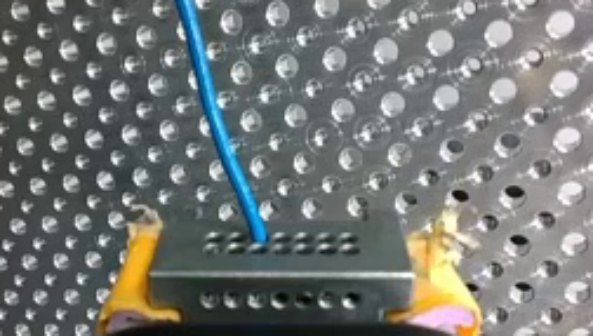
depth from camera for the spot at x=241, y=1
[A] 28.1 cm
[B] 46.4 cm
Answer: [A]
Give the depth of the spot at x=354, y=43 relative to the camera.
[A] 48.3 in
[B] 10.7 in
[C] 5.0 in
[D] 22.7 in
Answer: [B]
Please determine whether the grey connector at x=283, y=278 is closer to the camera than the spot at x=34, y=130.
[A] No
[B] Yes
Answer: [B]
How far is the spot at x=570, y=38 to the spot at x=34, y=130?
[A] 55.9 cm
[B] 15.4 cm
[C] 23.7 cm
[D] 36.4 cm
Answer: [C]
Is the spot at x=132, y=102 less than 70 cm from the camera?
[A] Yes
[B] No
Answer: [A]
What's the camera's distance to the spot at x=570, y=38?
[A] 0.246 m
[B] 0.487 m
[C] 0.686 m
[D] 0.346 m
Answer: [A]
